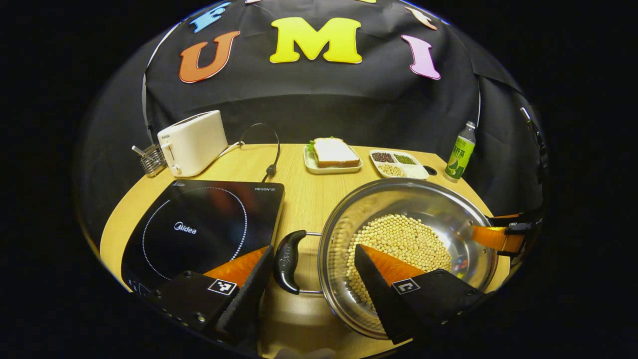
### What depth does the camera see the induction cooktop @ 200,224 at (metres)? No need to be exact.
0.17 meters

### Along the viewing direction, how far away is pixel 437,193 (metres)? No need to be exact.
0.21 meters

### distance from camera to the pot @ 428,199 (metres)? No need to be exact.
0.22 meters

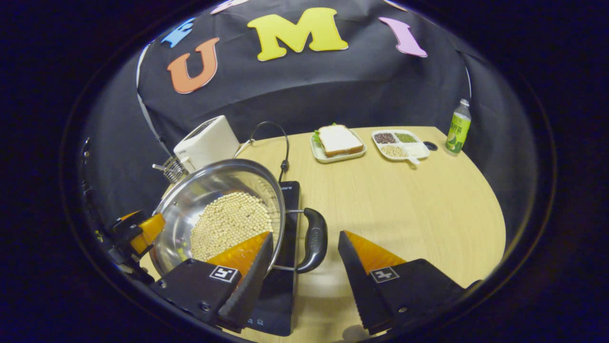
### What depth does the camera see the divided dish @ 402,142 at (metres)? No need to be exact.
0.40 meters

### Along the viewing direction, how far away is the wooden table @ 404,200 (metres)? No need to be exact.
0.28 meters

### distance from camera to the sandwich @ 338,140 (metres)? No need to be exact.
0.41 meters

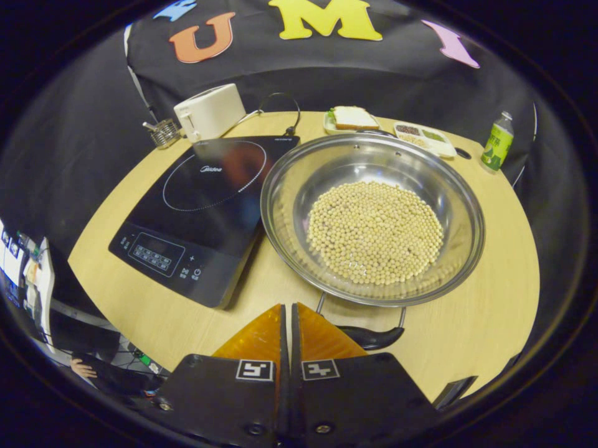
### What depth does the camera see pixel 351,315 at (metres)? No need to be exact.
0.20 meters

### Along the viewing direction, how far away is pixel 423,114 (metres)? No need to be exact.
0.53 meters

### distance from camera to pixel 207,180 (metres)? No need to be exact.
0.29 meters

